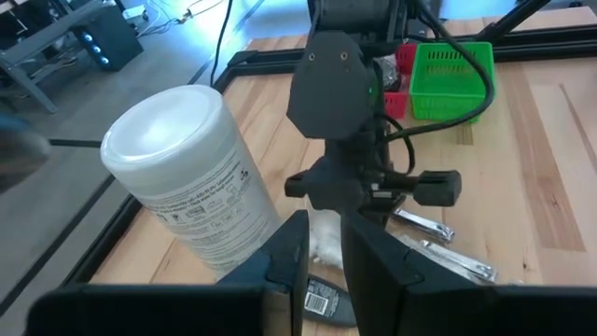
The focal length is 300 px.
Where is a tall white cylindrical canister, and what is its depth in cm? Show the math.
Location: (191, 190)
Endpoints: (155, 215), (239, 132)
Size in pixels = √((239 - 155)² + (215 - 132)²) = 118 px
Actual size ≈ 9.7 cm
Distance from the camera = focal length × actual size / size in pixels = 300 × 9.7 / 118 = 24.7 cm
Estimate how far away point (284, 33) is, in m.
2.84
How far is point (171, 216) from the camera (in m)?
0.24
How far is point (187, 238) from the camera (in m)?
0.27
